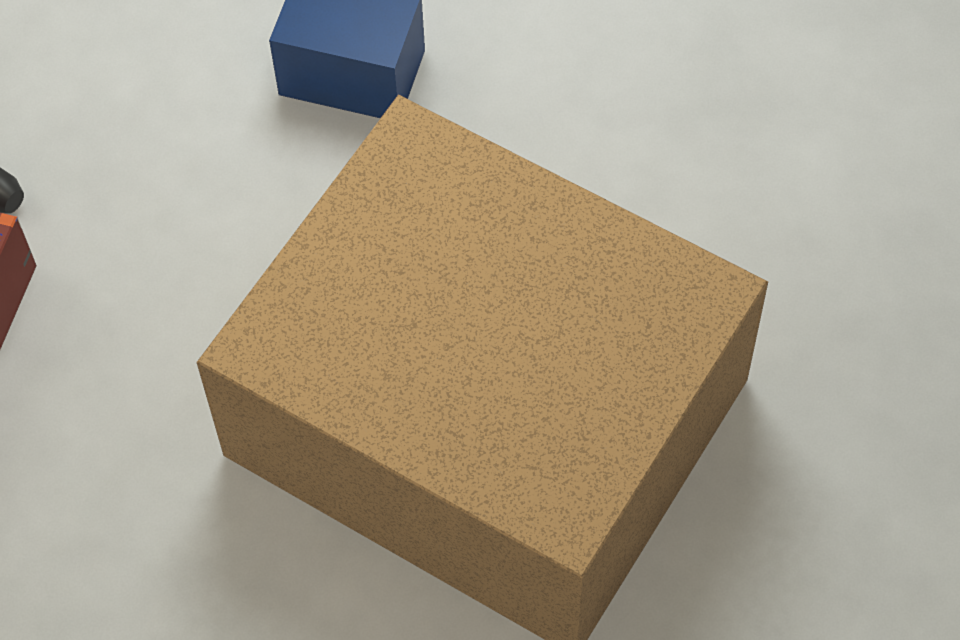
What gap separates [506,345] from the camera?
82.7 cm

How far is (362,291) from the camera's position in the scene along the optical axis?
0.839m

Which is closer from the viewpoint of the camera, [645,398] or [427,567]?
[645,398]

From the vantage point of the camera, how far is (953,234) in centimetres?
95.0

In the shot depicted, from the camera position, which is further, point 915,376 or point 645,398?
point 915,376

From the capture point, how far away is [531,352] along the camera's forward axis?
82.5 cm

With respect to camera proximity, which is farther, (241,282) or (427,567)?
(241,282)

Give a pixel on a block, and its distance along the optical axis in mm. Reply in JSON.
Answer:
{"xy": [348, 52], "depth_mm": 949}

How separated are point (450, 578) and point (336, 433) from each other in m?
0.094

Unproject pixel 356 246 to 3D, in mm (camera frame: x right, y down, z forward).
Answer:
(-49, -29, 849)

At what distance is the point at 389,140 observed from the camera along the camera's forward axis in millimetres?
873

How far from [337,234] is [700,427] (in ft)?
0.546

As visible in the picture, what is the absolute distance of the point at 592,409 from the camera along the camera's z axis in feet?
2.668

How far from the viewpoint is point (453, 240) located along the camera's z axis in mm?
850

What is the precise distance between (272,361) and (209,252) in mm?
141

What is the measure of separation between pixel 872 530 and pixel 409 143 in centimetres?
25.0

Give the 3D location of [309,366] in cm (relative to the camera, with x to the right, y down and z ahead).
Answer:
(-6.6, 1.8, 82.4)

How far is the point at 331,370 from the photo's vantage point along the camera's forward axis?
823 millimetres
